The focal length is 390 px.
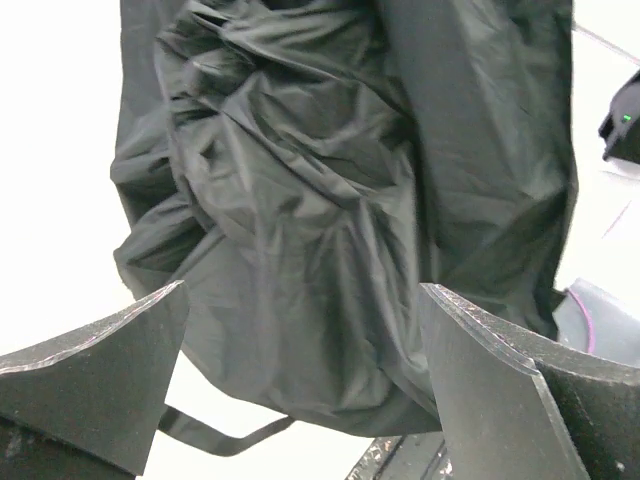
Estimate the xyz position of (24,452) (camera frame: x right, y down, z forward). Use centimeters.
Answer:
(-5.1, 3.6, 6.7)

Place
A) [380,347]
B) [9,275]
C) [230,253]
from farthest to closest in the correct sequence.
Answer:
[9,275] → [230,253] → [380,347]

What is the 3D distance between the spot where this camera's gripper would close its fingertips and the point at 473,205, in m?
0.170

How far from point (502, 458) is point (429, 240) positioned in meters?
0.228

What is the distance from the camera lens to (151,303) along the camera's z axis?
0.117 metres

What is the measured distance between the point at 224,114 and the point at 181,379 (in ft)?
1.170

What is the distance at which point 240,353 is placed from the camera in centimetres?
35.0

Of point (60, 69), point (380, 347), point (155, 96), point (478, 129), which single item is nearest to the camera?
point (478, 129)

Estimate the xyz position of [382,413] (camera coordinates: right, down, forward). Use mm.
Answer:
(49, 139, 322)

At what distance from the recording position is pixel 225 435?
0.462 m

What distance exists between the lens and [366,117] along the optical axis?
0.926ft

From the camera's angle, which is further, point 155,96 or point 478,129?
point 155,96

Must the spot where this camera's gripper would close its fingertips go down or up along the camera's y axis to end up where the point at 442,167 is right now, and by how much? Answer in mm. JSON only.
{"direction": "up", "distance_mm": 73}

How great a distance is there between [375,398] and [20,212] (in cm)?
65.5

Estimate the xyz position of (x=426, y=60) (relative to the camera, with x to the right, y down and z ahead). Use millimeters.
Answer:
(70, -123, 261)

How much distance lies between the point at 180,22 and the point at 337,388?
312 mm

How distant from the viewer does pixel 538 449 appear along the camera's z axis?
0.069 metres

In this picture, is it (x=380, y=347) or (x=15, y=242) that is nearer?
(x=380, y=347)

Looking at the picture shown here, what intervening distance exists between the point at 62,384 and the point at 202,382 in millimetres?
463

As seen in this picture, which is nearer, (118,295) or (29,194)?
(118,295)

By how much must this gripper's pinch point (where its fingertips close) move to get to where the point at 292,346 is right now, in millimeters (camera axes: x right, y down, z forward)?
(-18, 63, 165)

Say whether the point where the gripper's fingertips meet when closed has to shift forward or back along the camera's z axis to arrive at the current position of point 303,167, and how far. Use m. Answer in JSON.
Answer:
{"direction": "forward", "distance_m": 0.130}

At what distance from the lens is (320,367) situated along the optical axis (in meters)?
0.315

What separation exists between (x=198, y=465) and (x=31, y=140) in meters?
0.614

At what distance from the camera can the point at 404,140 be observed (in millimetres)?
290

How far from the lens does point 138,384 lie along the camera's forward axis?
105 mm

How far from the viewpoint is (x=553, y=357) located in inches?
3.08
